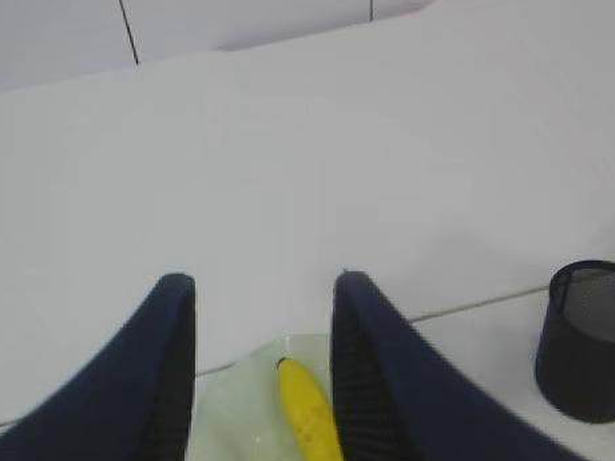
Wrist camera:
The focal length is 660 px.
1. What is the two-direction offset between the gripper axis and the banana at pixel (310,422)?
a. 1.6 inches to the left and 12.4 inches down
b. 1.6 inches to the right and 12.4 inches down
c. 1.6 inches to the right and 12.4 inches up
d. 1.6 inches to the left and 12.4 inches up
b. 1.6 inches to the right and 12.4 inches down
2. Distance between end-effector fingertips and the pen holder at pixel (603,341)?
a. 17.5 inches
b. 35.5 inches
a. 17.5 inches
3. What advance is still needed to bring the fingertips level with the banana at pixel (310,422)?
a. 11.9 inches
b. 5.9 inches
a. 11.9 inches
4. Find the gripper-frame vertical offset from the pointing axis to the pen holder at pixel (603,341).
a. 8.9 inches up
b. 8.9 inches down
b. 8.9 inches down
